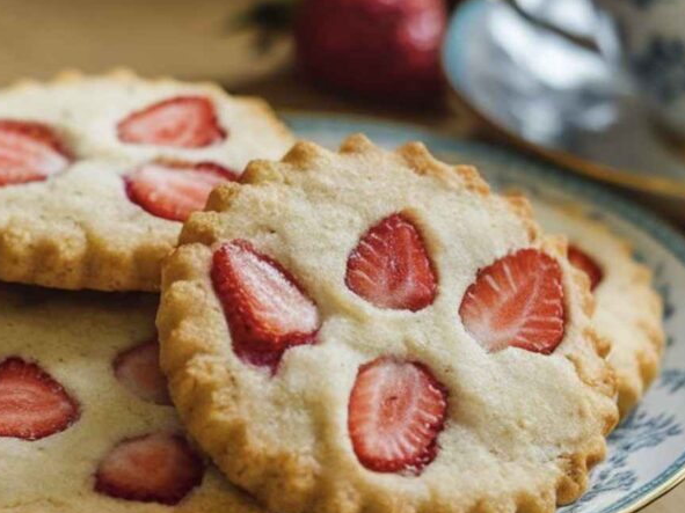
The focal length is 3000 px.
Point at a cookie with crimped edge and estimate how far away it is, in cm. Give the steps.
Location: (385, 349)
Edges: (182, 239), (599, 460)
Apparent size = √((599 - 182)² + (460 - 239)²) = 472 px
True size ≈ 7.4 cm
Depth = focal length × true size / apparent size = 3000 × 7.4 / 472 = 47.0 cm
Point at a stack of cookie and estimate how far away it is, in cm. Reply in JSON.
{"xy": [202, 335], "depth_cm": 46.7}
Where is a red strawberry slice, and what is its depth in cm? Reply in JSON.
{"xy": [9, 404], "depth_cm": 48.0}
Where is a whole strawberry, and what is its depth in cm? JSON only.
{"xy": [355, 6], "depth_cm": 64.3}
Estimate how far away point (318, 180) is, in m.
0.50
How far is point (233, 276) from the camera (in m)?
0.47
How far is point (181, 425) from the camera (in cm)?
47.3
